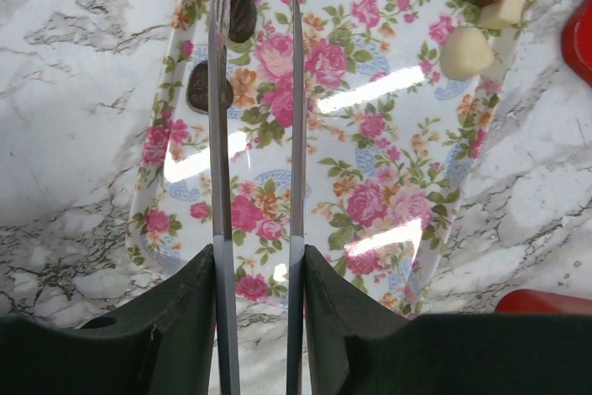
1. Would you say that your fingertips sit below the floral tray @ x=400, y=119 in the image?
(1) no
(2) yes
2
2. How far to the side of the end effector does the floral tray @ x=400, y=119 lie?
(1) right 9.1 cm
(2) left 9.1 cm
1
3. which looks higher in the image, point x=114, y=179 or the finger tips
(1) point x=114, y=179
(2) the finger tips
1
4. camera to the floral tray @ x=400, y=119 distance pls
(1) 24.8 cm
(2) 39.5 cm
1
